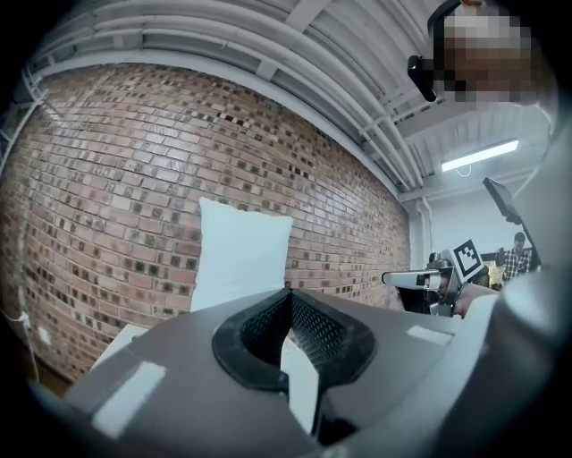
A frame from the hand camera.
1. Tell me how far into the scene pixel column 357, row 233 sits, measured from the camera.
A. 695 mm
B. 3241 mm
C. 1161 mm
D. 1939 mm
C
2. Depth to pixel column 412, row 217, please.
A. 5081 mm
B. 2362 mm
B
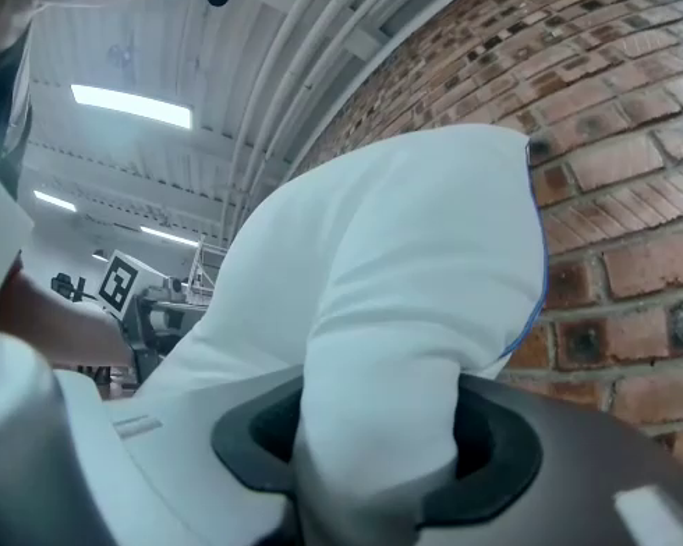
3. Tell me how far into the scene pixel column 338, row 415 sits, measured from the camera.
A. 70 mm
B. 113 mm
A
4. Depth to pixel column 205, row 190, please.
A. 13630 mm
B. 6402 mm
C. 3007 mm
C
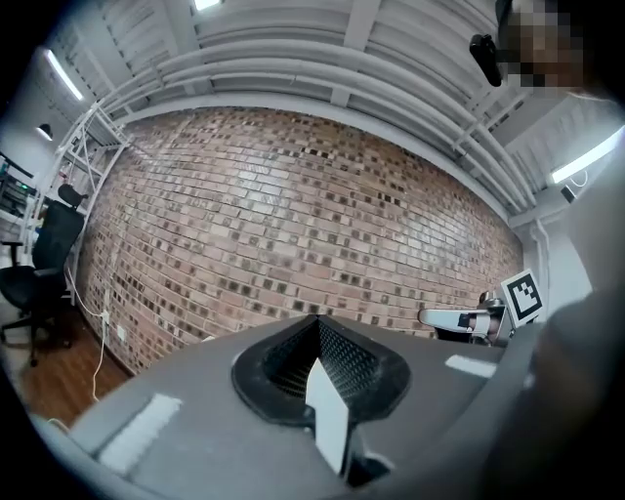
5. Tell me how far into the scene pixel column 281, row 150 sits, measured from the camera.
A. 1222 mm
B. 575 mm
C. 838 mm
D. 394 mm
C
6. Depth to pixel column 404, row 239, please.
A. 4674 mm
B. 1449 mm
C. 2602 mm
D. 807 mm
D
